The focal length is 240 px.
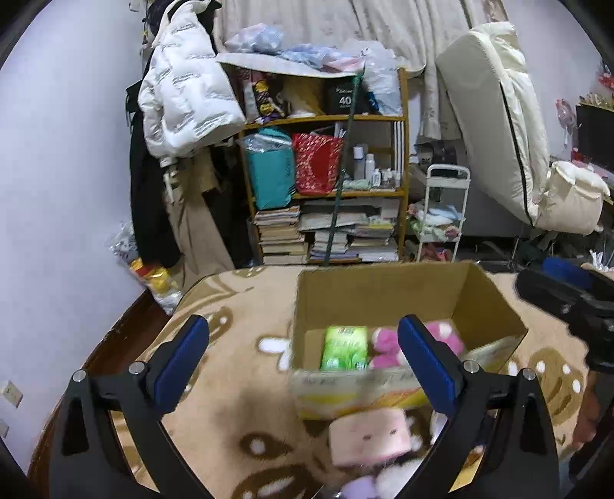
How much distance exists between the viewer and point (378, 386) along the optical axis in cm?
16.7

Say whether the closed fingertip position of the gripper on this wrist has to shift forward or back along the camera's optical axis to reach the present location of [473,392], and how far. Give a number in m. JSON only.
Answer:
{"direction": "back", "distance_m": 0.080}

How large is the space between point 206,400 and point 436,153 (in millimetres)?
956

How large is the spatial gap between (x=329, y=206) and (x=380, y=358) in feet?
2.850

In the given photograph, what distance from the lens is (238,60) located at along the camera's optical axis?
623 millimetres

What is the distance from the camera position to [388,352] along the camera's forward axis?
24.0 centimetres

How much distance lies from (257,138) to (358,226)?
1.902 ft

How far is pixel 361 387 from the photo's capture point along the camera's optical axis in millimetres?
166

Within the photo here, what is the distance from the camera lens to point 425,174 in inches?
30.10

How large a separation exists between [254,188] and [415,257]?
0.773 metres

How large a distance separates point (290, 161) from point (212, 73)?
1.540ft

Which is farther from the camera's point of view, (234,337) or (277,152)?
(277,152)

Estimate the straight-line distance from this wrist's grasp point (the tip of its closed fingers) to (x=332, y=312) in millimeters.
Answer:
189

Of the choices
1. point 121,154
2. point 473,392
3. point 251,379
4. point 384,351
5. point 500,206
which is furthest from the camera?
point 500,206

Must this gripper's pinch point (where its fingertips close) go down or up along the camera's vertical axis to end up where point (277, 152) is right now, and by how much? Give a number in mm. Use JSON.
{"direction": "up", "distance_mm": 404}

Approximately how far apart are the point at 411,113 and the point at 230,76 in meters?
0.879

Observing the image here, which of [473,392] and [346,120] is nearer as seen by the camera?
[473,392]

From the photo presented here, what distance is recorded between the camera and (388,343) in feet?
0.789

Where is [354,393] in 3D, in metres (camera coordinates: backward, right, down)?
(-0.173, 0.044, 0.122)

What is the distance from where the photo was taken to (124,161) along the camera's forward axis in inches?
32.11

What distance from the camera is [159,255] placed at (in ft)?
2.831

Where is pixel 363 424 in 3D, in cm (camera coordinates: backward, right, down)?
(-16.9, 5.4, 16.0)

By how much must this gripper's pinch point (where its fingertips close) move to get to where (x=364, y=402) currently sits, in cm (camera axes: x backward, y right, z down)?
(-5.3, 5.7, 10.8)

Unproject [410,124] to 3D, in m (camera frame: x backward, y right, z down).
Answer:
(-1.001, 0.548, -0.641)

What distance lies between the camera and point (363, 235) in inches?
42.08

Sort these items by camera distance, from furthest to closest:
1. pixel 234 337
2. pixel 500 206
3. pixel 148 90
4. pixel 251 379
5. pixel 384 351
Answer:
pixel 500 206 → pixel 148 90 → pixel 234 337 → pixel 251 379 → pixel 384 351

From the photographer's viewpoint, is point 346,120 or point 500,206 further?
point 500,206
